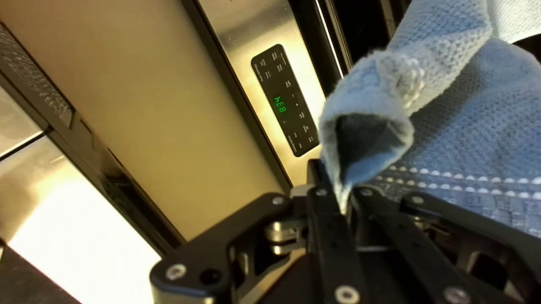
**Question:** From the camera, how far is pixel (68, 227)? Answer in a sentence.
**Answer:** Pixel (68, 227) is at a depth of 0.213 metres.

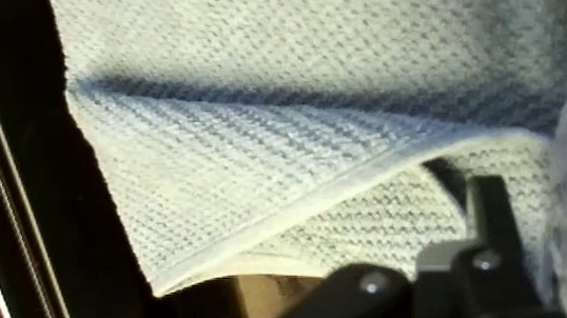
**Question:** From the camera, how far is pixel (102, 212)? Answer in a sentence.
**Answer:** Pixel (102, 212) is at a depth of 0.556 metres.

